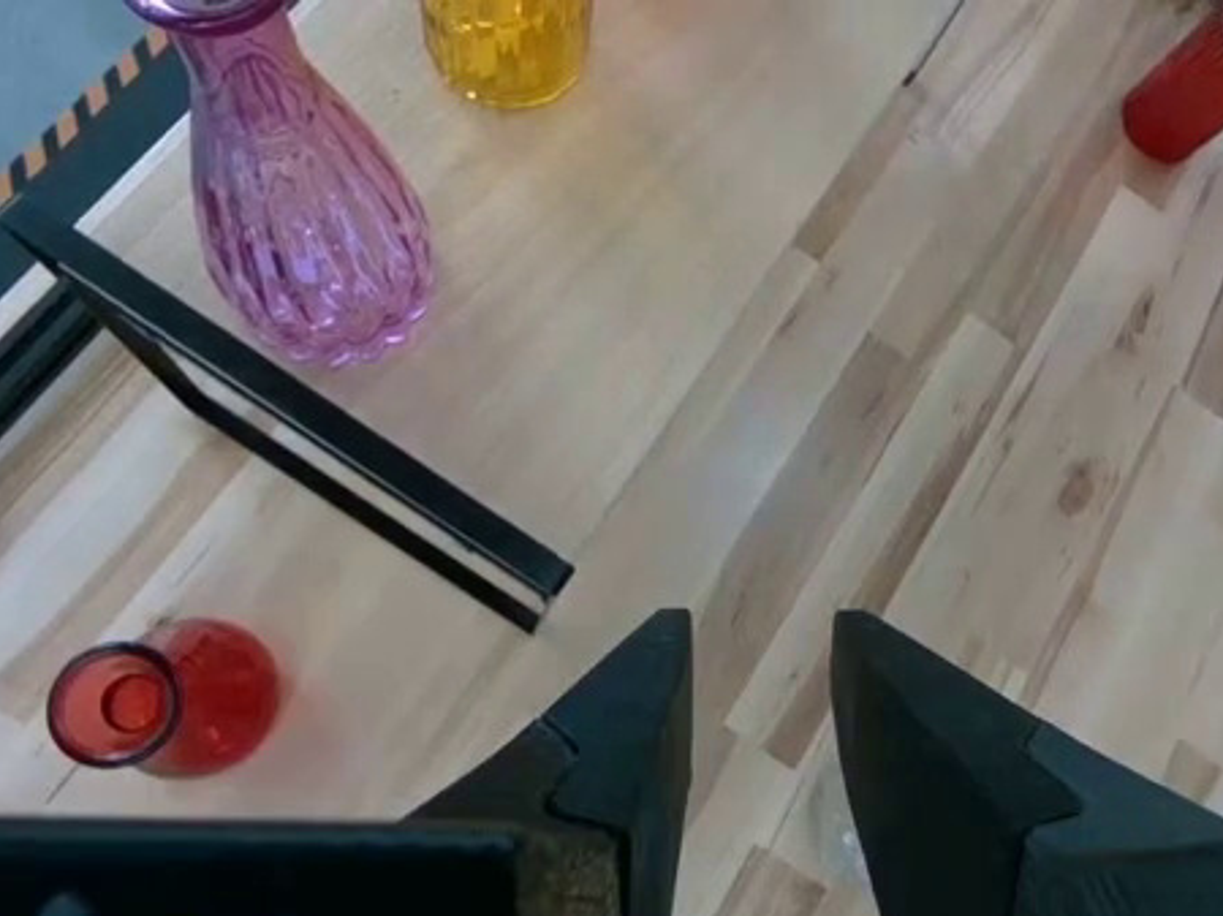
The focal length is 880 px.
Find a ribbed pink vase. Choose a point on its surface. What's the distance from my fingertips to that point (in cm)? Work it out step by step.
Where the fingertips would meet: pixel (774, 651), depth ≈ 11.0 cm
Ribbed pink vase: pixel (303, 199), depth ≈ 23.5 cm
Forward = object depth - fingertip depth = 23.5 - 11.0 = 12.5 cm
Right of the fingertips ≈ -11.5 cm
Down from the fingertips ≈ -9.9 cm
Straight-line distance = √(forward² + right² + down²) = √(12.5² + (-11.5)² + (-9.9)²) = 19.7 cm
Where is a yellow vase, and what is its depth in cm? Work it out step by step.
Position in the image: (509, 44)
Opposite edges: (433, 54), (585, 54)
Size in the image = 585 - 433 = 152 px
True size ≈ 5.5 cm
Depth = focal length · true size / size in the image = 880 · 5.5 / 152 = 31.8 cm
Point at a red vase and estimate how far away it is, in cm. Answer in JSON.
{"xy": [158, 702], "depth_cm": 31.5}
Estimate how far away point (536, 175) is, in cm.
32.8
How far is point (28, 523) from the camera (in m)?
0.402
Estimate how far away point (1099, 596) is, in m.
0.500
